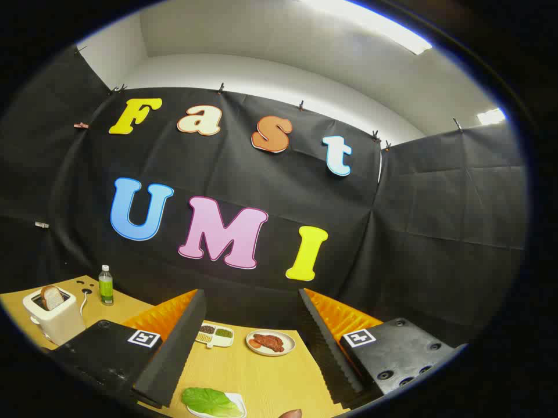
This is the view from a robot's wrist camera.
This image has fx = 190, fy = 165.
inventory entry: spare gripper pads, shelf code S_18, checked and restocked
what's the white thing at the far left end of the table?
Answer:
it looks like a white toaster with a slice of bread sticking out.
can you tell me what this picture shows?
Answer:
a fisheye view of a gripper with orange-lined fingers over a wooden table with some food and other items, in front of a black cloth backdrop with colorful letters on it.
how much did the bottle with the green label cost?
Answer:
there's no way to tell the price from the photo.
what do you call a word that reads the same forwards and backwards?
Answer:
a palindrome
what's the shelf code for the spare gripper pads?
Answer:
the shelf code is S_18.
In this picture, how far from the camera is the small bottle at (106, 285) (centimeters)?
Answer:
44.1 centimetres
